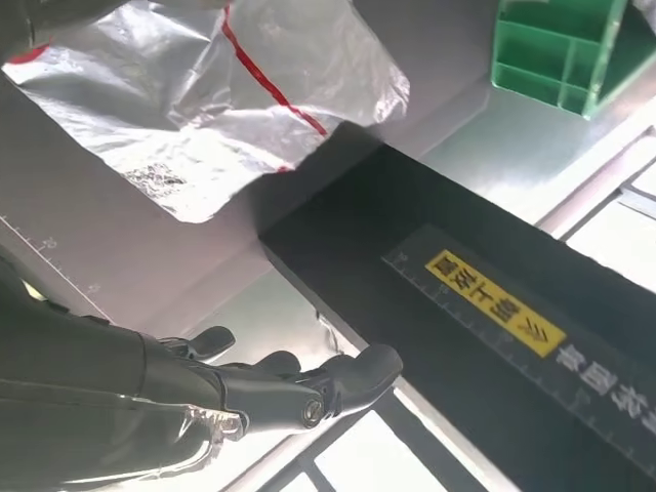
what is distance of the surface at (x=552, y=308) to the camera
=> 276 millimetres
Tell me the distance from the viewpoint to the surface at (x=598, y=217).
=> 3111 millimetres
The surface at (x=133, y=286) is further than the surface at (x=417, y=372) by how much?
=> 44 millimetres
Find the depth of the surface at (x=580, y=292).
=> 279 millimetres
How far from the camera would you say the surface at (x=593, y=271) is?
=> 286 millimetres
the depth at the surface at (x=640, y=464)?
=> 218 millimetres
